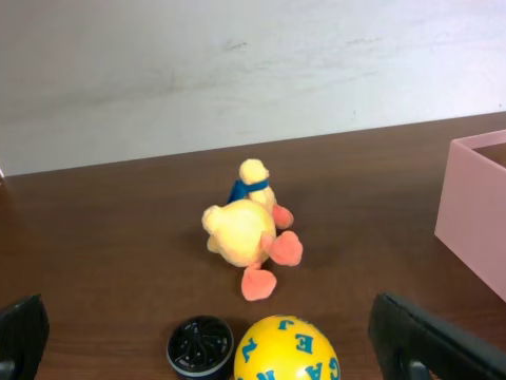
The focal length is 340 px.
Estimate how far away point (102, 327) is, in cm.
32.0
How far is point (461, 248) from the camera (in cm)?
30.3
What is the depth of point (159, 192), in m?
0.532
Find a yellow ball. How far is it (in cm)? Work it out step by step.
Position in the image: (286, 352)
Edge pixels: (237, 347), (332, 347)
Size in the image = 332 − 237 = 95 px
Actual size ≈ 6.0 cm
Depth = focal length × actual size ÷ size in the image = 340 × 6.0 ÷ 95 = 21.5 cm
